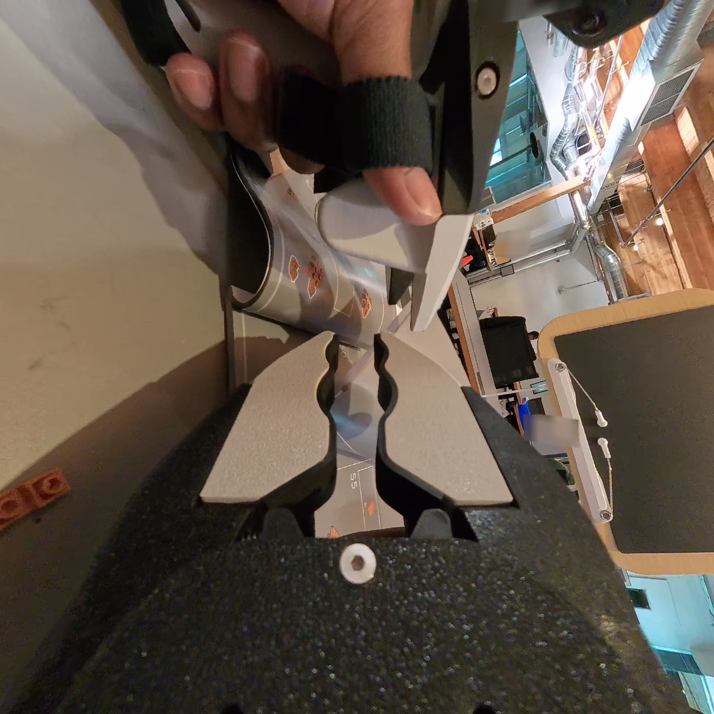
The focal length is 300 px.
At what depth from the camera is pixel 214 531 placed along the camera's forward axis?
0.188ft

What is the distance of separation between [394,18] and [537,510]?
0.443 ft

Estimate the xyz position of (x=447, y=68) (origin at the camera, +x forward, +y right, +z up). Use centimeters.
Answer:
(9.5, 2.9, 9.2)

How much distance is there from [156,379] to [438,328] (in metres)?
0.43

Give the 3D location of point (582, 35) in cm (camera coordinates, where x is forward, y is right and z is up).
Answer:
(13.2, 10.0, 14.2)

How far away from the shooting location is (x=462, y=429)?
80mm

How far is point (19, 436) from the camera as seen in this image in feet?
0.27

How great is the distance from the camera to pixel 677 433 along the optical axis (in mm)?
377

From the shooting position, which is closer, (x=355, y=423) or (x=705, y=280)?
(x=355, y=423)

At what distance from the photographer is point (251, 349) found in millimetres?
155

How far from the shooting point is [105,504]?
9.4 cm

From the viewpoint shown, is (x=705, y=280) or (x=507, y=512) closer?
(x=507, y=512)

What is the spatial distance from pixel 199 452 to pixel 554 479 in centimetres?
8.3

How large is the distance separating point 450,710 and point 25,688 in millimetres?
107

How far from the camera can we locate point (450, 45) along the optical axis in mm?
92

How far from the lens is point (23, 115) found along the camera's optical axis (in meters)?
0.10

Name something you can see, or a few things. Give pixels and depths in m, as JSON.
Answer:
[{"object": "curled booklet", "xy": [309, 286], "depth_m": 0.159}]

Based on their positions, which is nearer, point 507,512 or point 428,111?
point 507,512
